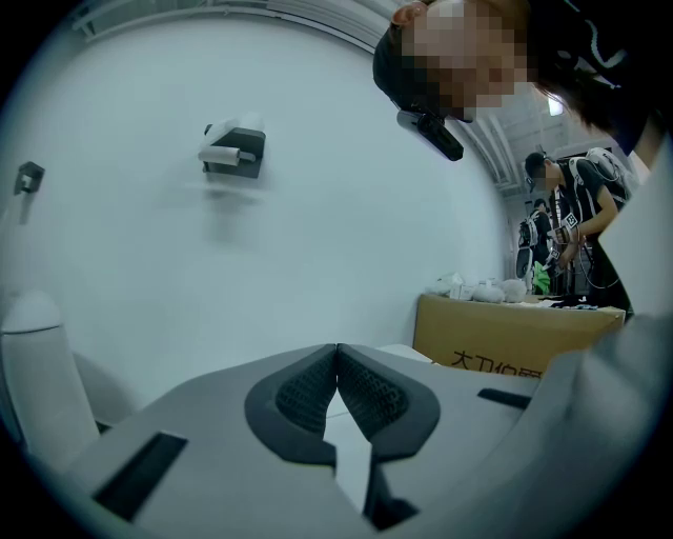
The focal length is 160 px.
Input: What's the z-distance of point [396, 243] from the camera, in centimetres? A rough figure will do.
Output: 66
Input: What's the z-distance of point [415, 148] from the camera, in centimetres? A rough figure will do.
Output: 74
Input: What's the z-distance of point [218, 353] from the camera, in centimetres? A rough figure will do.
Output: 39
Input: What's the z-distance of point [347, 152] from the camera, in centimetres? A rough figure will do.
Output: 57
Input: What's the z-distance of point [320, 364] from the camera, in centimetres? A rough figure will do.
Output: 9
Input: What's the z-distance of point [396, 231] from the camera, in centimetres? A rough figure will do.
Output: 67
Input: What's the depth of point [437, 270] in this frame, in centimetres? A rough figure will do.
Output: 79
